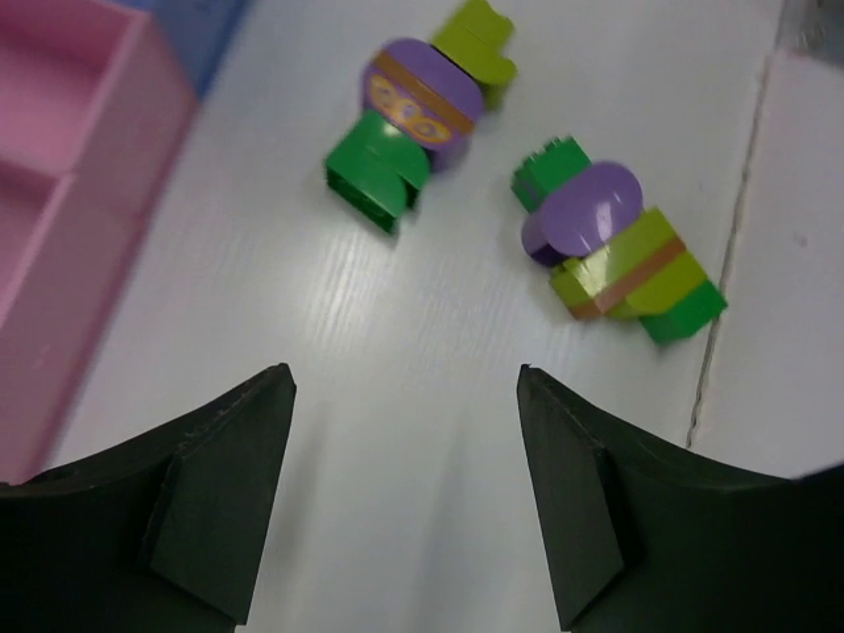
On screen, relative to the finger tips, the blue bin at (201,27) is higher.
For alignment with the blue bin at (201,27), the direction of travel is left.
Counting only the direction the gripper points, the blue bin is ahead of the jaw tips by 19.1 cm.
